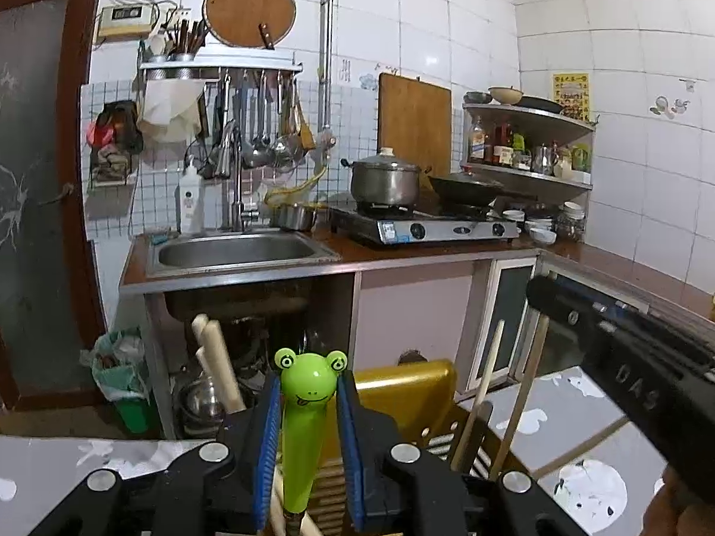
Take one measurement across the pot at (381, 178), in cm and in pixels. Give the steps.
Physical span ≈ 23.3 cm
Opposite edges: (351, 176), (419, 176)
Span in the image = 419 − 351 = 68 px
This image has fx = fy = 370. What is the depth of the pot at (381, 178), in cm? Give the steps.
Depth = focal length × physical span ÷ span in the image = 370 × 23.3 ÷ 68 = 126.8 cm
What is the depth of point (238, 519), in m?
0.063
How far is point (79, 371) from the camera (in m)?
1.358
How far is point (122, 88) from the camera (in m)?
1.049
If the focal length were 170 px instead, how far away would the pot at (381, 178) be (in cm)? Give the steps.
Depth = focal length × physical span ÷ span in the image = 170 × 23.3 ÷ 68 = 58.2 cm
